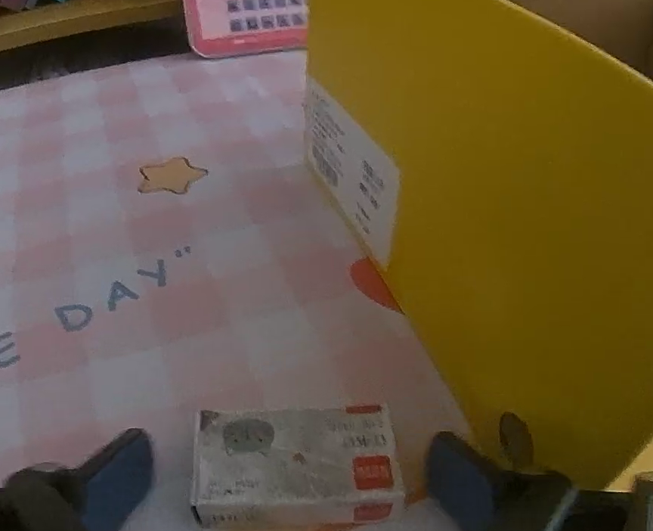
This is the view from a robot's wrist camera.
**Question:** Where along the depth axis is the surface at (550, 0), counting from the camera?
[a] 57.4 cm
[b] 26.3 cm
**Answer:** [b] 26.3 cm

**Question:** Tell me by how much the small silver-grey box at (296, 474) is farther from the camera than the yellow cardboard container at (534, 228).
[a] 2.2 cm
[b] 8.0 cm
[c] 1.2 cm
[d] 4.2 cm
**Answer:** [a] 2.2 cm

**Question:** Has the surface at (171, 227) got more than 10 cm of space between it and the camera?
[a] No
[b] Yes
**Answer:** [b] Yes

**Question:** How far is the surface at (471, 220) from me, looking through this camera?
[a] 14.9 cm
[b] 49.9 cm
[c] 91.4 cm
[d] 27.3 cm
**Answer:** [a] 14.9 cm

